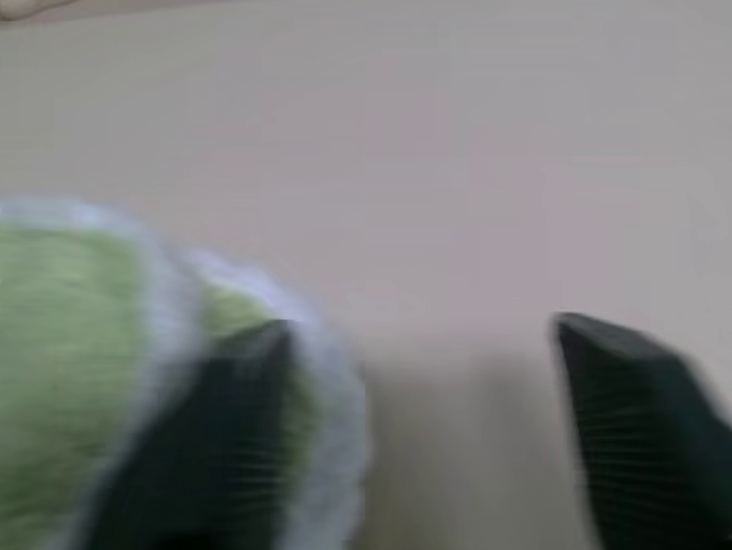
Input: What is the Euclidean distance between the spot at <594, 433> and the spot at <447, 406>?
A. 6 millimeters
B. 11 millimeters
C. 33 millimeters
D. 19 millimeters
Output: C. 33 millimeters
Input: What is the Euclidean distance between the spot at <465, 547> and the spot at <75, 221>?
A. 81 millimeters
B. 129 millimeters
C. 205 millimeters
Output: A. 81 millimeters
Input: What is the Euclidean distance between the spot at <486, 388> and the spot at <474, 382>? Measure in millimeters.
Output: 3 millimeters
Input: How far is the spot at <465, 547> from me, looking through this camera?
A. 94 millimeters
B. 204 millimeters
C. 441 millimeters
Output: A. 94 millimeters
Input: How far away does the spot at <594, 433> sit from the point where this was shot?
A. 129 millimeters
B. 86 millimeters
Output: B. 86 millimeters
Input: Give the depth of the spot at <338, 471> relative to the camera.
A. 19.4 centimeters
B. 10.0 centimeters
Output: B. 10.0 centimeters
